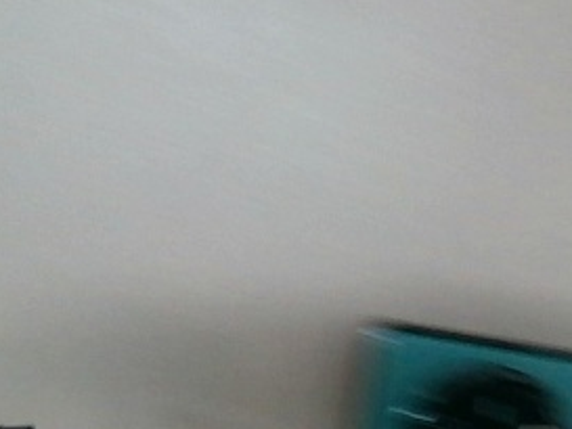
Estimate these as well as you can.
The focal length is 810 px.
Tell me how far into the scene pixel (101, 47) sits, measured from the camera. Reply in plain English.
23.3 cm, roughly.
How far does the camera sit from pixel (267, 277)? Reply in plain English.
Its depth is about 23.2 cm.
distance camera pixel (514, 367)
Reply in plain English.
Roughly 21.2 cm from the viewpoint.
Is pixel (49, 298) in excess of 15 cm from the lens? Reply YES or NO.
YES
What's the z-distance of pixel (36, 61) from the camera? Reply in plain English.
Pixel (36, 61) sits about 23.5 cm away.
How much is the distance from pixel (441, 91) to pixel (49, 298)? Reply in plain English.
~12.6 cm
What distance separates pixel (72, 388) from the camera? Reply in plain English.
That's 23.9 cm.
